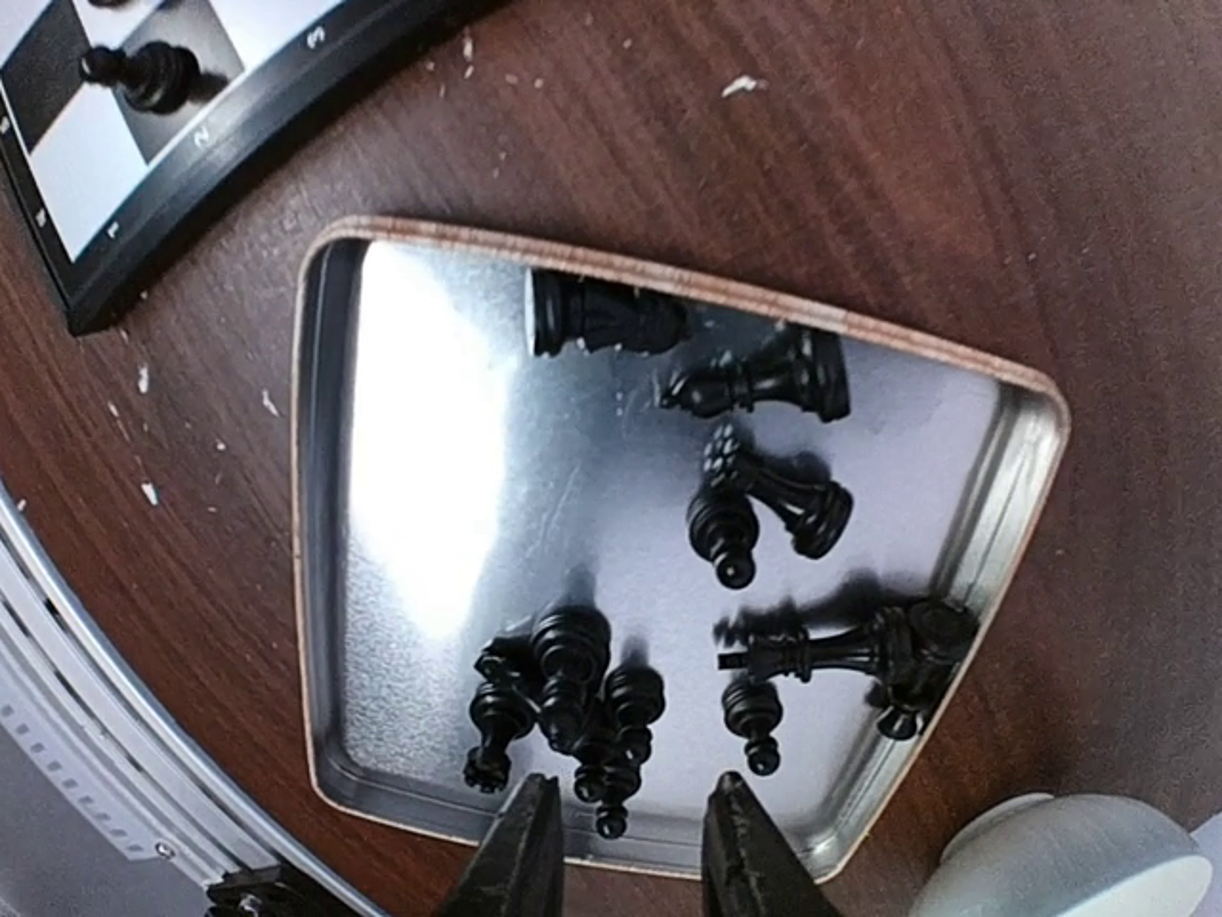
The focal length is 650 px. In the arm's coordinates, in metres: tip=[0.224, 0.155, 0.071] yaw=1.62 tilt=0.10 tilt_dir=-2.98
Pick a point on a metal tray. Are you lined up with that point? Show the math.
Metal tray: pixel (482, 482)
Where the gripper would land: (632, 600)
Error right in the image ≈ -0.033 m
Error up in the image ≈ 0.031 m
Image right, in the arm's axes = (cos(yaw), sin(yaw)) = (cos(1.62), sin(1.62)) = (-0.049, 0.999)
Image up, in the arm's axes = (-sin(yaw), cos(yaw)) = (-0.999, -0.049)
Move = error right × image right + error up × image up = -0.033 × (-0.049, 0.999) + 0.031 × (-0.999, -0.049) = (-0.029, -0.034) m
Goal = tip + move = (0.224, 0.155) + (-0.029, -0.034) = (0.195, 0.121) m
Distance to move = √((-0.029)² + (-0.034)²) = 0.045 m
Lined up (within 0.02 m)? 0.045 ≥ 0.02, so no
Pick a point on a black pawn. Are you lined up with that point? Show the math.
Black pawn: pixel (753, 711)
Where the gripper would land: (632, 600)
Error right in the image ≈ 0.031 m
Error up in the image ≈ -0.030 m
Image right, in the arm's axes = (cos(yaw), sin(yaw)) = (cos(1.62), sin(1.62)) = (-0.049, 0.999)
Image up, in the arm's axes = (-sin(yaw), cos(yaw)) = (-0.999, -0.049)
Move = error right × image right + error up × image up = 0.031 × (-0.049, 0.999) + (-0.030) × (-0.999, -0.049) = (0.028, 0.032) m
Goal = tip + move = (0.224, 0.155) + (0.028, 0.032) = (0.252, 0.187) m
Distance to move = √(0.028² + 0.032²) = 0.043 m
Lined up (within 0.02 m)? 0.043 ≥ 0.02, so no
